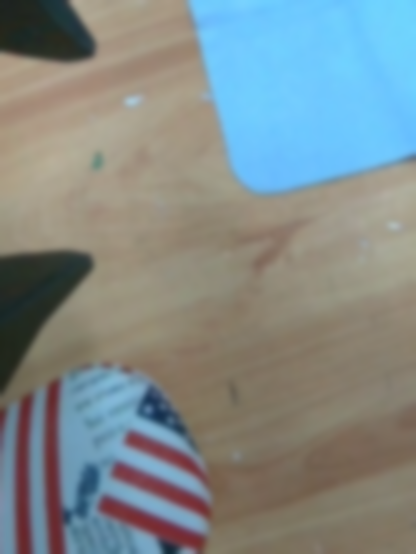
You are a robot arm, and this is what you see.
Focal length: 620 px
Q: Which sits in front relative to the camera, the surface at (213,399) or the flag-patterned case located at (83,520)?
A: the flag-patterned case located at (83,520)
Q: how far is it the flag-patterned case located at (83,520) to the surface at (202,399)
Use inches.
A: around 2.0 inches
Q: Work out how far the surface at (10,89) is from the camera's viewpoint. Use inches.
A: around 8.6 inches
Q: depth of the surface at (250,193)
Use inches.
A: around 7.9 inches
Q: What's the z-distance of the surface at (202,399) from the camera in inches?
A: around 7.5 inches
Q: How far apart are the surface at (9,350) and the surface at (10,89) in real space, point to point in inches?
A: around 6.1 inches
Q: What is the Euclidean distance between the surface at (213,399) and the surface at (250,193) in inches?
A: around 2.5 inches
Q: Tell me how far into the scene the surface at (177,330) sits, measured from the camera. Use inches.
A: around 7.7 inches
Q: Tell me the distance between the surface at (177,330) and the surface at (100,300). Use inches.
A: around 1.1 inches
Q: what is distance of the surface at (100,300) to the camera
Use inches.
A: around 7.9 inches
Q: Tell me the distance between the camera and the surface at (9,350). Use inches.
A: around 3.7 inches
